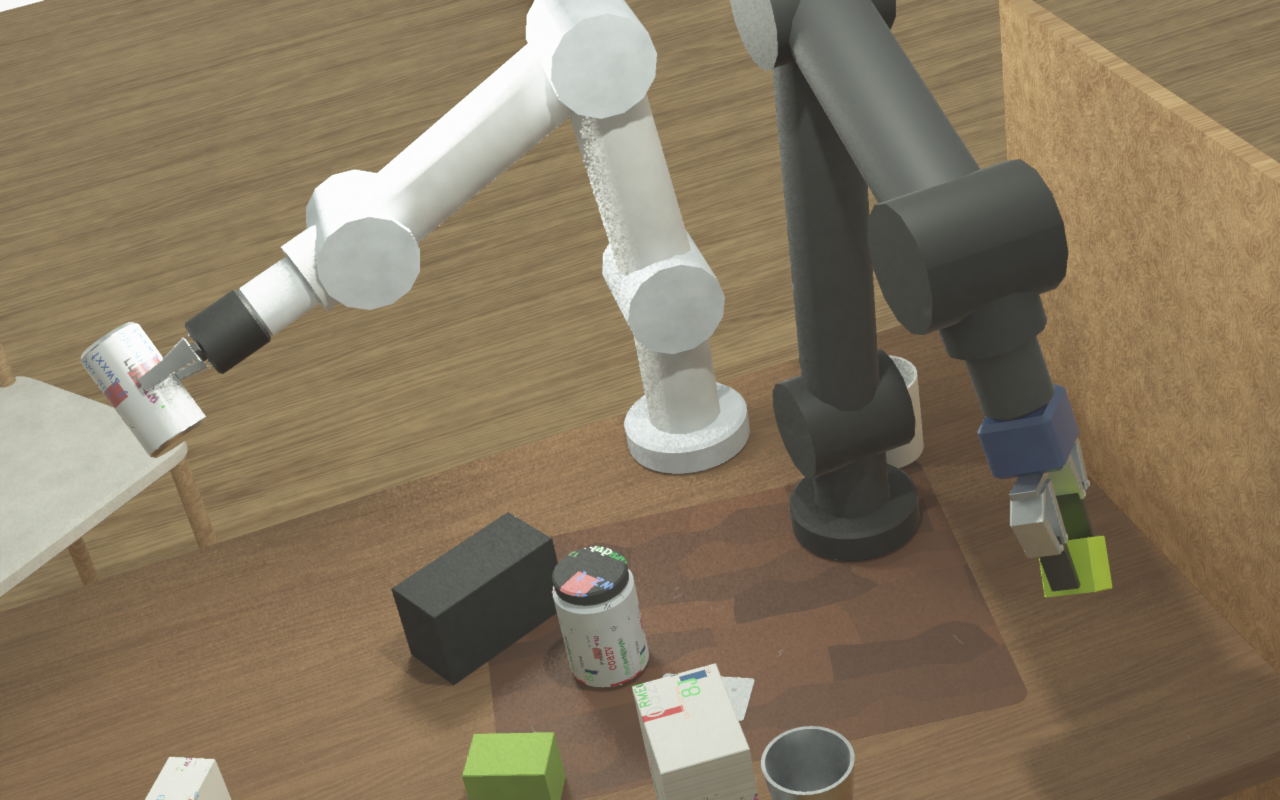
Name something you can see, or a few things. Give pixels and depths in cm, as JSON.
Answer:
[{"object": "can", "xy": [138, 407], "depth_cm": 177.1}, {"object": "block", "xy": [514, 767], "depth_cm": 155.4}]

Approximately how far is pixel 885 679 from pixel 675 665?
0.20 metres

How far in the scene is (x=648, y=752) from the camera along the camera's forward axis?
1.45m

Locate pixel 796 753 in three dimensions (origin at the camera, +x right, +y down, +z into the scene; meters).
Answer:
(0.126, 0.285, 1.486)

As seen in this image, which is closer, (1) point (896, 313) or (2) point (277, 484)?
(1) point (896, 313)

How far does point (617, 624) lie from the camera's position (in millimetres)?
1655

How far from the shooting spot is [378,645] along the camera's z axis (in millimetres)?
1800

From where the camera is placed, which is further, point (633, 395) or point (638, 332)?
point (633, 395)

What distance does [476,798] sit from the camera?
1.57 metres

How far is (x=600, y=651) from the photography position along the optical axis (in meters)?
1.67

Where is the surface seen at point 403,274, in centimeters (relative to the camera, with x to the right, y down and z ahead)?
(-23.3, -12.4, 181.3)

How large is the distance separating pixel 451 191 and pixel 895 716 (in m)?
0.65

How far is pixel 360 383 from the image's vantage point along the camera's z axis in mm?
3529

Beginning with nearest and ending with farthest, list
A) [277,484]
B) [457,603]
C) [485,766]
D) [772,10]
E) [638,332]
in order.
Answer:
1. [772,10]
2. [485,766]
3. [457,603]
4. [638,332]
5. [277,484]

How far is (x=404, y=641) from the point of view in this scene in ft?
5.90

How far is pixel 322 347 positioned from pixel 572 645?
209.3cm

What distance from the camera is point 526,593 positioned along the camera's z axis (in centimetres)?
175.8

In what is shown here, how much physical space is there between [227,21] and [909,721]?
4.14 meters
